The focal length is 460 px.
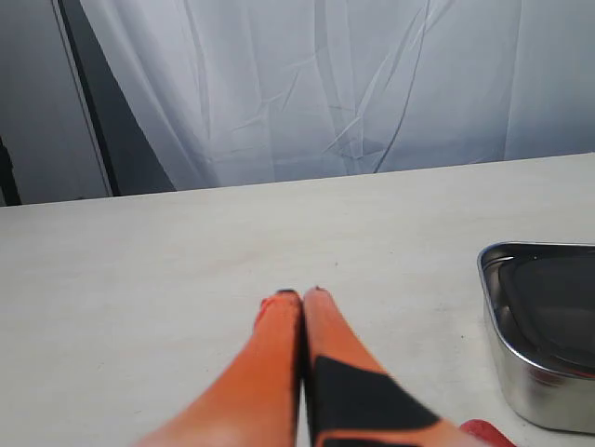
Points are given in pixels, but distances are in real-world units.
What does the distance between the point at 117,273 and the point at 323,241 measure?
233mm

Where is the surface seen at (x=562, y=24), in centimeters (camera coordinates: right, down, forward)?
(39.5, -26.4, 68.6)

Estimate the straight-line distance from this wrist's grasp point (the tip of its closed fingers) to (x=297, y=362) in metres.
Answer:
0.03

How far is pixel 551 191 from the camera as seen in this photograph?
24.38 inches

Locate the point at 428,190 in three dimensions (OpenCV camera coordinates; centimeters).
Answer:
(18.4, -1.7, 64.0)

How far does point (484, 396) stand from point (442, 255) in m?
0.18

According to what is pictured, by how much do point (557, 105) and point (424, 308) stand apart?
1.644ft

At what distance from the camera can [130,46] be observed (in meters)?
0.70

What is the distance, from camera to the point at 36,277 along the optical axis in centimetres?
51.8

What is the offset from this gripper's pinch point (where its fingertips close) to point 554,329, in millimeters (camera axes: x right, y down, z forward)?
(166, 50, 181)

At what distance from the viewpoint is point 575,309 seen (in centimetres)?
31.7

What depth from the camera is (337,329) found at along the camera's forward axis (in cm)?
9.4

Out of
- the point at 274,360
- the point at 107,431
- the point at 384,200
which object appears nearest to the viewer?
the point at 274,360

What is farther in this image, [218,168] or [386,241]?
[218,168]

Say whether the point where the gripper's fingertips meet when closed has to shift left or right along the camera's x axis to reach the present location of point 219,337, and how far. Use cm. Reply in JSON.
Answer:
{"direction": "left", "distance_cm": 7.0}

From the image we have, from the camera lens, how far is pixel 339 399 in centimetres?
7.0

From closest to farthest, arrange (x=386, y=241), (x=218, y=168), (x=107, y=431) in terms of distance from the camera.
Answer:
(x=107, y=431) → (x=386, y=241) → (x=218, y=168)

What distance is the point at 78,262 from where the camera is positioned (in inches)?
21.23

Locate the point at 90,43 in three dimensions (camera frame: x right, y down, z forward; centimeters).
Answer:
(-32.5, -25.2, 73.1)

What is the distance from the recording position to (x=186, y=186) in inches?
32.14

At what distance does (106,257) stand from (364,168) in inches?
17.15

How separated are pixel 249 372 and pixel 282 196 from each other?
0.57 m

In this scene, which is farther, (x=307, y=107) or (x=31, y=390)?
(x=307, y=107)

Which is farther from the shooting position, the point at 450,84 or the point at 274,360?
the point at 450,84

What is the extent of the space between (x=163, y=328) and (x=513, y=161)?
22.59 inches

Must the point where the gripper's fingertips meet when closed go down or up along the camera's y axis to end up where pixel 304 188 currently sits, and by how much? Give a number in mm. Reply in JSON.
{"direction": "up", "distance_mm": 53}

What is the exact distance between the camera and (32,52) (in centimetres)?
73.8
